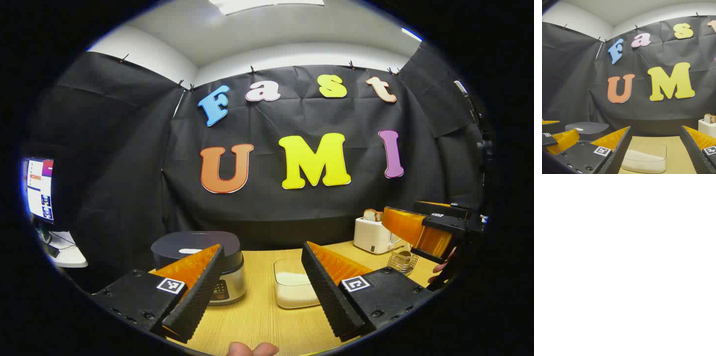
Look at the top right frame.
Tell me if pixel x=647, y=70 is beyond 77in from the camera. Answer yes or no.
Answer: No.
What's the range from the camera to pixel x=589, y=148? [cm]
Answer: 7.4cm.
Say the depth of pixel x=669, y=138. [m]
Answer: 0.606m.
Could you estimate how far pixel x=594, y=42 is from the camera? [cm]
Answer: 128.1cm.
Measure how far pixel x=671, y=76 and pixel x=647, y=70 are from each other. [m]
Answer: 0.222m.
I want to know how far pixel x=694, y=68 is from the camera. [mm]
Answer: 608mm.
